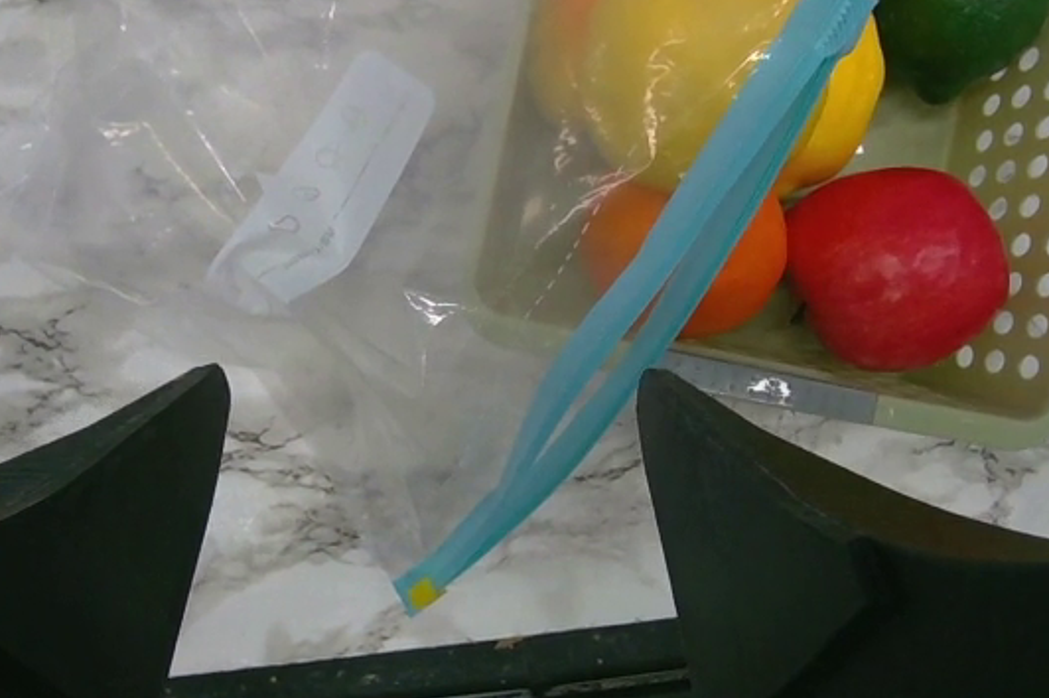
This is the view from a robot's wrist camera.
Question: Which edge of the photo, left or right, is the red apple farther from?
Answer: left

Question: Is the red apple most distant from the right or left edge of the photo?
Answer: left

